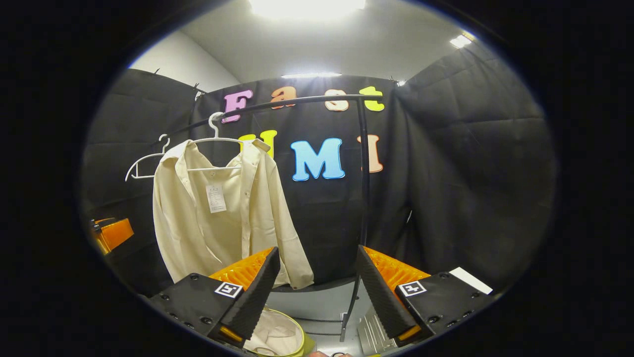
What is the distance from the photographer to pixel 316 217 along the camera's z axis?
1037mm

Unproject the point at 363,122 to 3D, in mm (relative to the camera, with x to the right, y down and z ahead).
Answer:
(108, -162, 341)

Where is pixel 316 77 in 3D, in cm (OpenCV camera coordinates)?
(-1.1, -96.0, 100.8)

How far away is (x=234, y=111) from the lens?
357 mm

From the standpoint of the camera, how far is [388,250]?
1.111m

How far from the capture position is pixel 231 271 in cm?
8.5

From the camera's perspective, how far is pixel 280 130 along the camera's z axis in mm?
1003

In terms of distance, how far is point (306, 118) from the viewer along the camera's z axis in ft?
3.291

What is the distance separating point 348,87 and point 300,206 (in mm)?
1082

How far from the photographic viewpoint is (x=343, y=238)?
3.497 feet

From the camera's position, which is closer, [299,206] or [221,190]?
[221,190]

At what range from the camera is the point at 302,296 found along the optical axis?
40.27 inches

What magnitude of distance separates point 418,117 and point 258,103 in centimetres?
114.9

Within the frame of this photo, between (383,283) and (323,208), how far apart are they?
0.967 meters

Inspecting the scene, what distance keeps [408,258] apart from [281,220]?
104.2 cm

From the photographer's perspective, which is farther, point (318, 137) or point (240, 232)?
point (318, 137)
